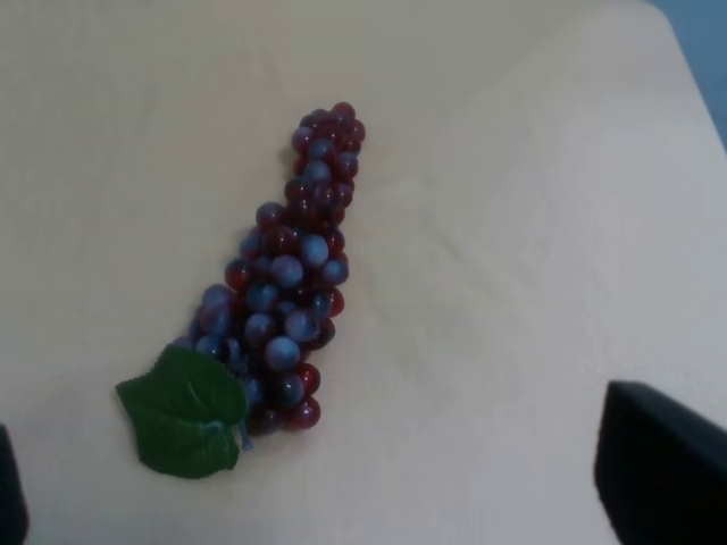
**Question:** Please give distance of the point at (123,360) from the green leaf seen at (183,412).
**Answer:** 6.4 centimetres.

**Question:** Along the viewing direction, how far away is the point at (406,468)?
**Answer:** 36.8 centimetres.

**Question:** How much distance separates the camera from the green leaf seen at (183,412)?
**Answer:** 36.0 centimetres.

